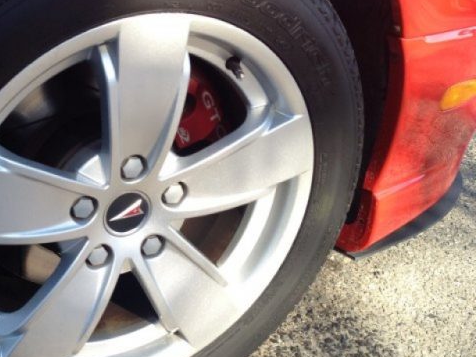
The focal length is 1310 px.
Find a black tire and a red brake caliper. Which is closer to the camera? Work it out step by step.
Black tire: pixel (15, 33), depth ≈ 130.3 cm
Red brake caliper: pixel (199, 114), depth ≈ 159.1 cm
Comparison: 130.3 < 159.1
Answer: black tire
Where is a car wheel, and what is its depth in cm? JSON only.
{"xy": [92, 169], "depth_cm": 144.3}
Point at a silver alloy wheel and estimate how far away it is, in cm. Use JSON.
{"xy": [103, 178], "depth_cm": 144.0}
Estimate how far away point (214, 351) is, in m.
1.621
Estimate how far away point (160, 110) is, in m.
1.422
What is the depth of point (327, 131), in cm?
153.6
